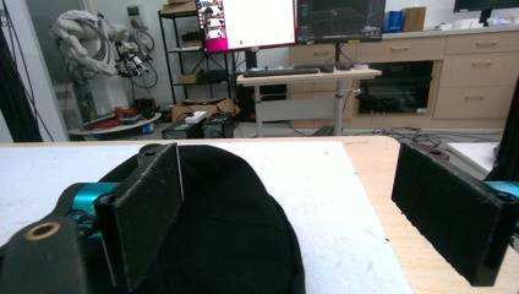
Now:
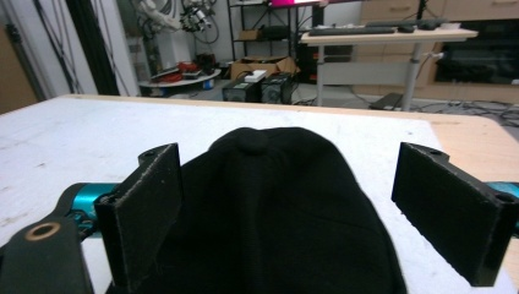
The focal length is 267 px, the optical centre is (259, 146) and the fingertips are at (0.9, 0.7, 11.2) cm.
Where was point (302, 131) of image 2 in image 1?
[209, 147]
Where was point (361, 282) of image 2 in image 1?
[264, 271]
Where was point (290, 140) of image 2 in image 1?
[195, 154]
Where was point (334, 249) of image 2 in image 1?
[240, 246]
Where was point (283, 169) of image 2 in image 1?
[189, 180]
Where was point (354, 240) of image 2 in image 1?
[258, 237]
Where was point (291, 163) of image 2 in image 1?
[199, 175]
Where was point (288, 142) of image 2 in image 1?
[192, 156]
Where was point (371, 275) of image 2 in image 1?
[273, 264]
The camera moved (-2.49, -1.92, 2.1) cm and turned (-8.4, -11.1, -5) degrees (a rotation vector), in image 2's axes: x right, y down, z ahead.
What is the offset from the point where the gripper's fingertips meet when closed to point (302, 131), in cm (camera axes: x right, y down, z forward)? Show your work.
Match in image 1: (209, 147)
Lens distortion: small
Corrected for the turn = (209, 147) rotated by (8.4, 11.1, 5) degrees = (263, 106)
Disparity in x = 263 - 302 = -39 px
Pixels from centre = 263 - 259 = 4 px
Depth = (focal length * move right - pixels from centre * move ahead) / disparity = (267 * (-2.49) - 4 * 2.1) / (-39) = (-664.83 - 8.4) / (-39) = -673.23 / (-39) = 17.3 cm
Right of the camera = (x - centre x) * depth / focal length = (302 - 259) * 17.3 / 267 = 2.8 cm
Down from the camera = (y - centre y) * depth / focal length = (131 - 146) * 17.3 / 267 = -1.0 cm
From the fingertips = (right, down, depth) - fingertips = (2.8, -1.0, 17.3) - (0.9, 0.7, 11.2) = (1.9, -1.7, 6.1) cm
Between the fingers? no
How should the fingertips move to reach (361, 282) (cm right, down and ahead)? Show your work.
Match in image 1: (264, 271)
Lens distortion: small
Corrected for the turn = (264, 271) rotated by (8.4, 11.1, 5) degrees = (306, 230)
Disparity in x = 306 - 361 = -55 px
Pixels from centre = 306 - 259 = 47 px
Depth = (focal length * move right - pixels from centre * move ahead) / disparity = (267 * (-2.49) - 47 * 2.1) / (-55) = (-664.83 - 98.7) / (-55) = -763.53 / (-55) = 13.9 cm
Right of the camera = (x - centre x) * depth / focal length = (361 - 259) * 13.9 / 267 = 5.3 cm
Down from the camera = (y - centre y) * depth / focal length = (282 - 146) * 13.9 / 267 = 7.1 cm
From the fingertips = (right, down, depth) - fingertips = (5.3, 7.1, 13.9) - (0.9, 0.7, 11.2) = (4.4, 6.4, 2.7) cm
Between the fingers? no
